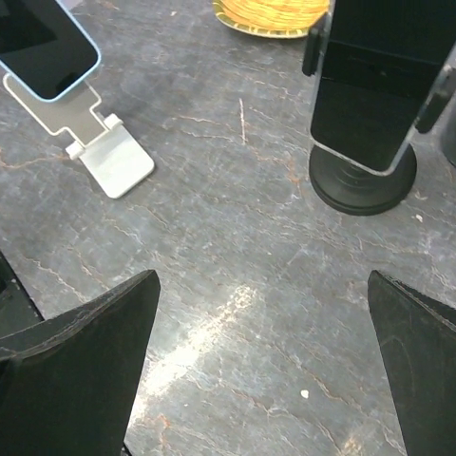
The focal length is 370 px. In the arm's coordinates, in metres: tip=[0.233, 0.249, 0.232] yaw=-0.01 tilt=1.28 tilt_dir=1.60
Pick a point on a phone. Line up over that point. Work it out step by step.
Phone: at (388, 47)
Spot straight below the gripper: (298, 344)
Gap right in the image ≈ 0.070 m
Gap up in the image ≈ 0.134 m
Image right, in the arm's axes = (cos(yaw), sin(yaw)) = (cos(-0.01), sin(-0.01)) = (1.000, -0.010)
Image up, in the arm's axes = (-sin(yaw), cos(yaw)) = (0.010, 1.000)
Move = gap right × image right + gap up × image up = 0.070 × (1.000, -0.010) + 0.134 × (0.010, 1.000) = (0.071, 0.133) m
Goal = tip + move = (0.233, 0.249) + (0.071, 0.133) = (0.304, 0.382) m
Distance to move = √(0.071² + 0.133²) = 0.151 m
Already lined up (within 0.02 m)? 0.151 ≥ 0.02, so no
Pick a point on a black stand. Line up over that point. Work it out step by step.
Black stand: at (351, 190)
Spot straight below the gripper: (298, 344)
Gap right in the image ≈ 0.063 m
Gap up in the image ≈ 0.145 m
Image right, in the arm's axes = (cos(yaw), sin(yaw)) = (cos(-0.01), sin(-0.01)) = (1.000, -0.010)
Image up, in the arm's axes = (-sin(yaw), cos(yaw)) = (0.010, 1.000)
Move = gap right × image right + gap up × image up = 0.063 × (1.000, -0.010) + 0.145 × (0.010, 1.000) = (0.064, 0.144) m
Goal = tip + move = (0.233, 0.249) + (0.064, 0.144) = (0.297, 0.393) m
Distance to move = √(0.064² + 0.144²) = 0.158 m
Already lined up (within 0.02 m)? 0.158 ≥ 0.02, so no
